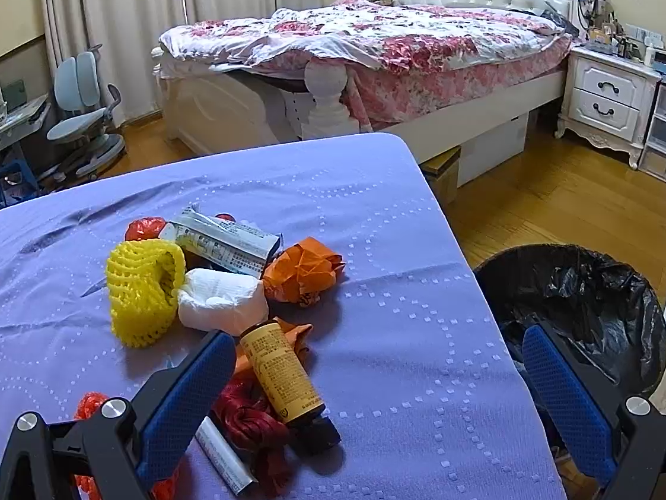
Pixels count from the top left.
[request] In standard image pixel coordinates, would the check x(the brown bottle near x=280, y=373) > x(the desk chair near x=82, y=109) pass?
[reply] yes
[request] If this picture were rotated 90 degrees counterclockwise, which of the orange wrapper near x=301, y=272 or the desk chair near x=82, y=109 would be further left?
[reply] the desk chair
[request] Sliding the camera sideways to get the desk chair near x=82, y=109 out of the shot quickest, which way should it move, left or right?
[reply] right
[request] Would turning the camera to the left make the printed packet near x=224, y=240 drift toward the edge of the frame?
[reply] no
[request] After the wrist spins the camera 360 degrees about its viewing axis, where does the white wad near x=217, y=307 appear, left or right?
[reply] left
